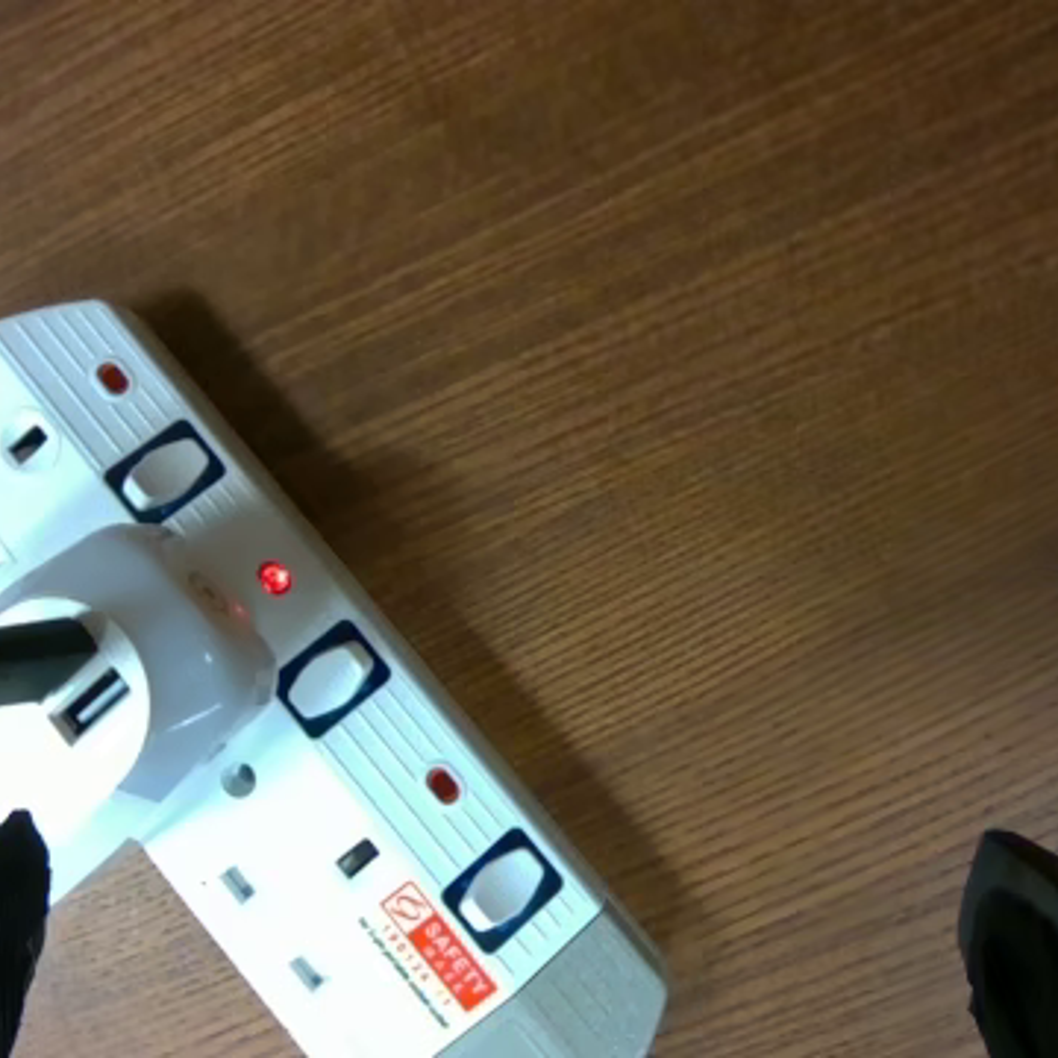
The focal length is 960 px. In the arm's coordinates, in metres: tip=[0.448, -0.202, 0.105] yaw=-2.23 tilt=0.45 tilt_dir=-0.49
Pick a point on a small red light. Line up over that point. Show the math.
Small red light: at (445, 789)
Going straight down, the gripper lands at: (550, 691)
Offset right in the picture ≈ -0.020 m
Offset up in the picture ≈ -0.017 m
Picture right, in the arm's axes = (cos(yaw), sin(yaw)) = (cos(-2.23), sin(-2.23)) = (-0.612, -0.790)
Picture up, in the arm's axes = (-sin(yaw), cos(yaw)) = (0.790, -0.612)
Move = offset right × picture right + offset up × picture up = -0.020 × (-0.612, -0.790) + (-0.017) × (0.790, -0.612) = (-0.001, 0.026) m
Goal = tip + move = (0.448, -0.202) + (-0.001, 0.026) = (0.447, -0.176) m
Length of the move = √((-0.001)² + 0.026²) = 0.026 m
Lined up already (within 0.02 m)? 0.026 ≥ 0.02, so no
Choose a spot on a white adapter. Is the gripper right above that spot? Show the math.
White adapter: at (257, 745)
Going straight down, the gripper lands at: (550, 691)
Offset right in the picture ≈ -0.057 m
Offset up in the picture ≈ -0.008 m
Picture right, in the arm's axes = (cos(yaw), sin(yaw)) = (cos(-2.23), sin(-2.23)) = (-0.612, -0.790)
Picture up, in the arm's axes = (-sin(yaw), cos(yaw)) = (0.790, -0.612)
Move = offset right × picture right + offset up × picture up = -0.057 × (-0.612, -0.790) + (-0.008) × (0.790, -0.612) = (0.029, 0.050) m
Goal = tip + move = (0.448, -0.202) + (0.029, 0.050) = (0.477, -0.152) m
Length of the move = √(0.029² + 0.050²) = 0.058 m
Lined up (within 0.02 m)? 0.058 ≥ 0.02, so no
